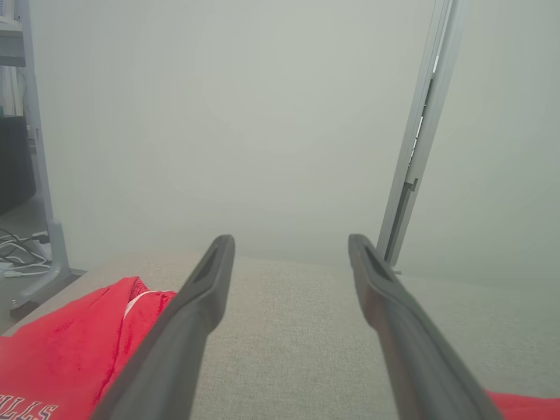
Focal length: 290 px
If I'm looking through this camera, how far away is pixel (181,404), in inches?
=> 2.5 inches.
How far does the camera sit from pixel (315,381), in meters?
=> 0.275 meters.
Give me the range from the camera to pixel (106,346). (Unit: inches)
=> 10.9 inches.
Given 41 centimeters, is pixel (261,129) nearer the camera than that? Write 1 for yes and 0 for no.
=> 0
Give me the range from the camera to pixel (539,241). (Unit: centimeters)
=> 74.3 centimeters.
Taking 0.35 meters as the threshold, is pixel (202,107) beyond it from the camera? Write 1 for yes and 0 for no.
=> 1
